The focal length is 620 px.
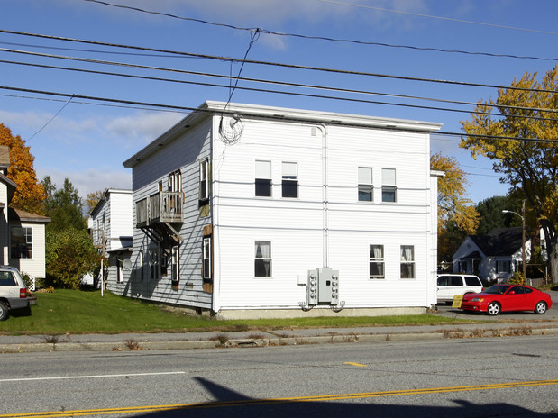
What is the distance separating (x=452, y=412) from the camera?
313 inches

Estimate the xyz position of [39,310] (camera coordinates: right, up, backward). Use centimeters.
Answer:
(-830, -351, -2132)

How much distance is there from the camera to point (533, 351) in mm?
14786

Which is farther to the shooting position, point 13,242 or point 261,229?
point 13,242

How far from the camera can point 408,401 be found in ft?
28.1

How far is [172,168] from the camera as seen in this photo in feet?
95.2

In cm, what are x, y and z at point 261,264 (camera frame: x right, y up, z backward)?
(-67, -216, -2395)

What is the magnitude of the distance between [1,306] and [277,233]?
1021 centimetres

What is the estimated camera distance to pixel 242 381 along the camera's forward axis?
10117mm

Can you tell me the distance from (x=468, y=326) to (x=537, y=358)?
7.82 m

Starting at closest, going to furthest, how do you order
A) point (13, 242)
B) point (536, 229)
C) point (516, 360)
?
point (516, 360)
point (13, 242)
point (536, 229)

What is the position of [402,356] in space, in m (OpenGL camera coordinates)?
(2.78, -3.32, -13.88)

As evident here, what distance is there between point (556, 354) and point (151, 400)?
9998mm

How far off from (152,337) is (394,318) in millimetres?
10577

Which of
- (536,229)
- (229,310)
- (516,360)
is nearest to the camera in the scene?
(516,360)

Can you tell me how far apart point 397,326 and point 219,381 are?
1197cm

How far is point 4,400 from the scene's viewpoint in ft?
27.3

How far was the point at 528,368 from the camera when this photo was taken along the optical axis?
39.0ft

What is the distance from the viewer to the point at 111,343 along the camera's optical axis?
15.5m

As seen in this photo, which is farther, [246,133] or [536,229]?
[536,229]

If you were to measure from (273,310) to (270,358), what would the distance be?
10.6 meters

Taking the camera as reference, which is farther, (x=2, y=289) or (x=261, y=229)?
(x=261, y=229)

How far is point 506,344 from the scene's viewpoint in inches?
658
